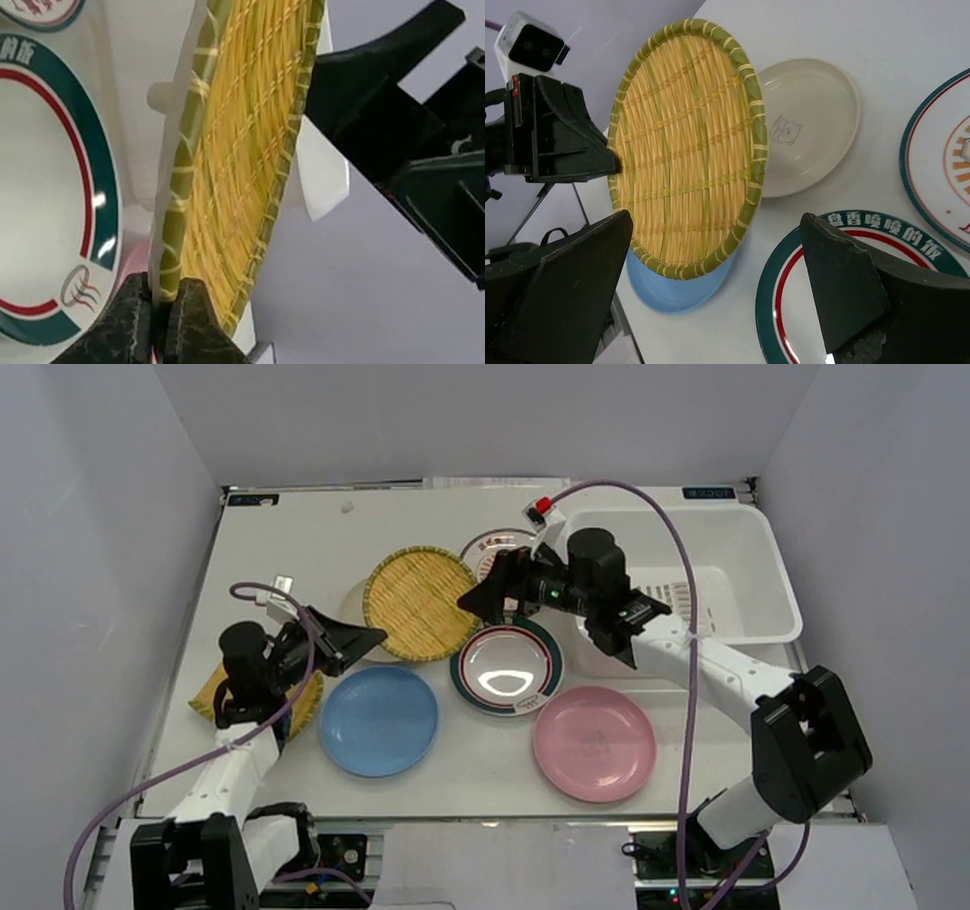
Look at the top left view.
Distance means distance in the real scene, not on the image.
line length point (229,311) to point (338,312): 0.728 meters
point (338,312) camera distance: 0.896 meters
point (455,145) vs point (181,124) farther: point (455,145)
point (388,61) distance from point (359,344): 0.649 meters
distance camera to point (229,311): 0.200 meters
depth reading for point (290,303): 0.911 meters
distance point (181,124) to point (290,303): 0.829 meters
